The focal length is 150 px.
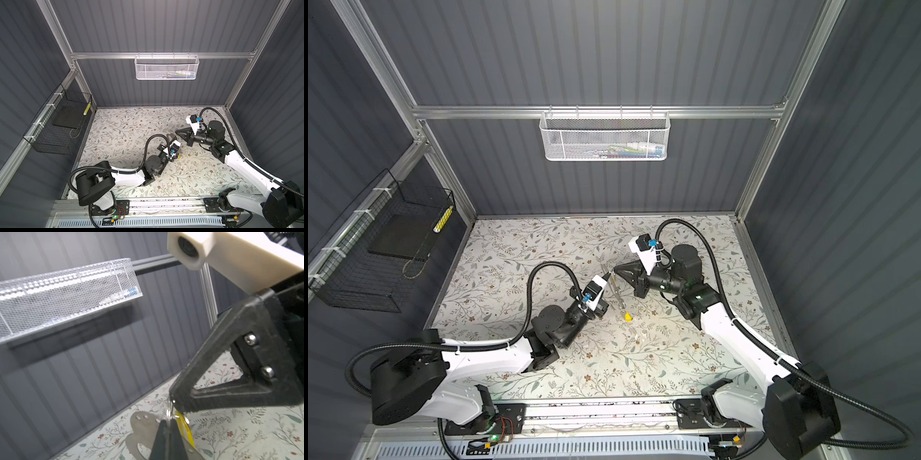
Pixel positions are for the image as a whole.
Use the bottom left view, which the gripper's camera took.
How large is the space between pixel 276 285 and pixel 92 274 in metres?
0.443

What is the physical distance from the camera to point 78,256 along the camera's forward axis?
1.679 feet

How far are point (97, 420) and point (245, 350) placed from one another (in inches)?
24.57

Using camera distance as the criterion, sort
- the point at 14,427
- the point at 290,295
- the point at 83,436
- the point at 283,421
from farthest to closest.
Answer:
1. the point at 83,436
2. the point at 14,427
3. the point at 283,421
4. the point at 290,295

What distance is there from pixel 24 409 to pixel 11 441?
91 millimetres

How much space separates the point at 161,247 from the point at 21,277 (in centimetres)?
48.4

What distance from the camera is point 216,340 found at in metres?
0.093

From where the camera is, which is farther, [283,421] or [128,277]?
[128,277]

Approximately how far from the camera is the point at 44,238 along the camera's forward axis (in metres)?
0.468

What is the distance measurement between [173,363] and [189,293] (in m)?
0.323

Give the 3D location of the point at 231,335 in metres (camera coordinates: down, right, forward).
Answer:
(-0.006, 0.049, 0.089)

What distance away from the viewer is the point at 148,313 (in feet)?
2.082

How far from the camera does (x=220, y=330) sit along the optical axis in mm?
94

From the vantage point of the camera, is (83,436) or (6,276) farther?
(83,436)

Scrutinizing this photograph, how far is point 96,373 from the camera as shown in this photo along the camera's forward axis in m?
0.578

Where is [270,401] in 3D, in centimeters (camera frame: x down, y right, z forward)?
(3.2, 7.3, 8.7)

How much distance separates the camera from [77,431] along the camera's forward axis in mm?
577

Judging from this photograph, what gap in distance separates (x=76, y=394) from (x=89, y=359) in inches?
4.64

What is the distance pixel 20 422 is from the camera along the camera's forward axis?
506mm

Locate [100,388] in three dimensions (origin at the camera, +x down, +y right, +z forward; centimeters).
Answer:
(14.7, -18.6, 59.1)

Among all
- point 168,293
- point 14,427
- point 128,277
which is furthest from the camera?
point 168,293

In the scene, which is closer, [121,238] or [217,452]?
[217,452]

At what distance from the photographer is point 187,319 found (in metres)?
0.722
